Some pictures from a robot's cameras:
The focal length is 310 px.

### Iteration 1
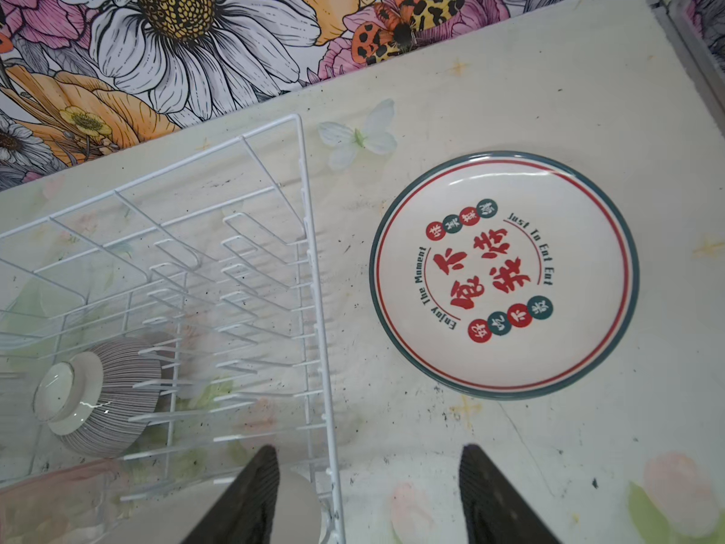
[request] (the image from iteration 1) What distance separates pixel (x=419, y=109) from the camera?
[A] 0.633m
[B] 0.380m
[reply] [B] 0.380m

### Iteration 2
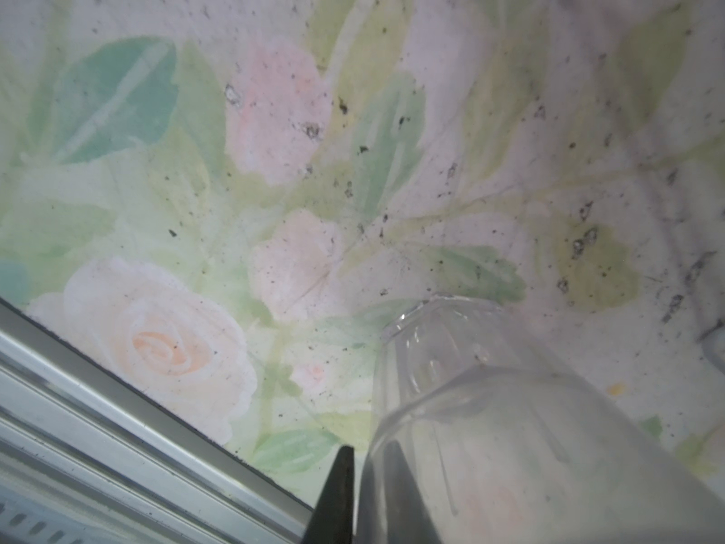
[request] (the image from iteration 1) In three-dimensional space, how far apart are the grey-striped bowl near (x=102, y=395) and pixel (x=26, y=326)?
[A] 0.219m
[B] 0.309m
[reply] [B] 0.309m
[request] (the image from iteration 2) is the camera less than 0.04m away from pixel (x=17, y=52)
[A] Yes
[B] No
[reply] [B] No
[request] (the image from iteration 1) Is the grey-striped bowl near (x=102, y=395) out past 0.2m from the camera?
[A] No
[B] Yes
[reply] [B] Yes
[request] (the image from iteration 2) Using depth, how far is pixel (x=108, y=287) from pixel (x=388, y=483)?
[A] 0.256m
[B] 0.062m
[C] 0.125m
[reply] [C] 0.125m
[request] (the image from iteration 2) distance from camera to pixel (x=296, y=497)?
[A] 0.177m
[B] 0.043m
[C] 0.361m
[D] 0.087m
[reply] [A] 0.177m
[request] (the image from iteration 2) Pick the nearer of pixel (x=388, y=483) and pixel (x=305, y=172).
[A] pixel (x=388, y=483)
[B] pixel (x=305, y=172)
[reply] [A] pixel (x=388, y=483)
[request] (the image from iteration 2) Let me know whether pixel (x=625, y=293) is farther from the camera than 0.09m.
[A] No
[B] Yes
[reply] [B] Yes
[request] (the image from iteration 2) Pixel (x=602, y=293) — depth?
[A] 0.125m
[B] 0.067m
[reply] [A] 0.125m
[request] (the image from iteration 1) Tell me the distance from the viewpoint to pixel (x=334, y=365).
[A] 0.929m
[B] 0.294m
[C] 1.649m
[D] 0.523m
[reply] [B] 0.294m
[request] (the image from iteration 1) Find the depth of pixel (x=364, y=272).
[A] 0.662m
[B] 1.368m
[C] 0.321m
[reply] [C] 0.321m
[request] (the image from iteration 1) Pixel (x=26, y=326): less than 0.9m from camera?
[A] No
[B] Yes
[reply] [B] Yes
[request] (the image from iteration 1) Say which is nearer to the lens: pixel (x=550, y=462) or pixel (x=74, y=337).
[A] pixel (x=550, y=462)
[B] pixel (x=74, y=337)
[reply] [A] pixel (x=550, y=462)
